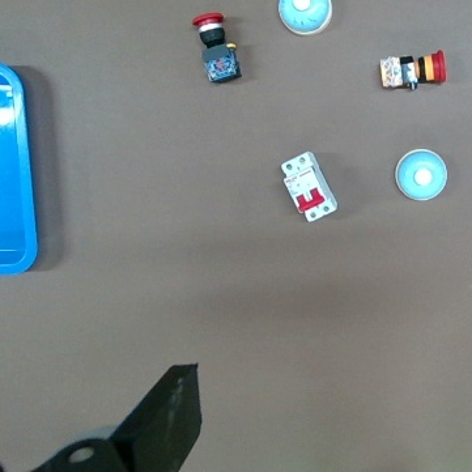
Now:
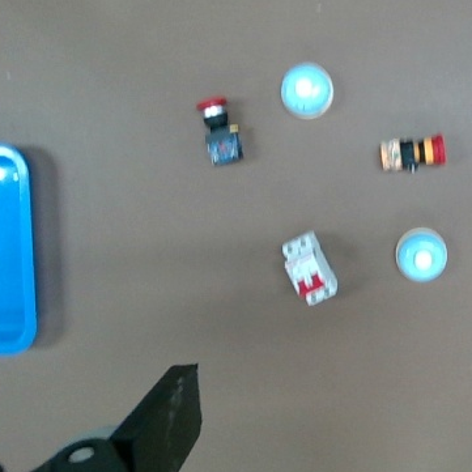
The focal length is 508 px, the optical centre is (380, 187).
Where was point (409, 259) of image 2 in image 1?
[409, 178]
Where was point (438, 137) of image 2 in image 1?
[439, 53]
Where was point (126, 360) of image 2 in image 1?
[127, 281]
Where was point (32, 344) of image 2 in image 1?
[32, 265]
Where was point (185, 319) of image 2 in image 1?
[185, 240]
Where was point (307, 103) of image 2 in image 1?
[305, 20]
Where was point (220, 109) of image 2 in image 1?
[216, 26]
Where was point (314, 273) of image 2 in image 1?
[314, 189]
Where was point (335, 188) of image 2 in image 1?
[334, 107]
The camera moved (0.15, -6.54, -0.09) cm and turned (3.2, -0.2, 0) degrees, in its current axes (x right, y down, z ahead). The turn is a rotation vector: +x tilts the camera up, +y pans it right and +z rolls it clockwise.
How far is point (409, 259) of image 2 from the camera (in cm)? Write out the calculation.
Match in image 1: (409, 178)
Lens distortion: small
Without the rotation = (409, 178) rotated by (-3.2, 0.2, 0) degrees = (411, 206)
Parallax in y = 206 - 259 = -53 px
Pixels from centre = 206 - 187 = 19 px
Depth = (focal length × move down - pixels from centre × move ahead) / parallax = (508 × (-6.54) - 19 × (-0.09)) / (-53) = (-3322.32 - (-1.71)) / (-53) = -3320.61 / (-53) = 62.7 cm
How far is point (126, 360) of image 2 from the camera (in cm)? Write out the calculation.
Match in image 1: (127, 281)
Lens distortion: small
Without the rotation = (127, 281) rotated by (-3.2, 0.2, 0) degrees = (126, 310)
Parallax in y = 310 - 360 = -50 px
Pixels from centre = 310 - 187 = 123 px
Depth = (focal length × move down - pixels from centre × move ahead) / parallax = (508 × (-6.54) - 123 × (-0.09)) / (-50) = (-3322.32 - (-11.07)) / (-50) = -3311.25 / (-50) = 66.2 cm
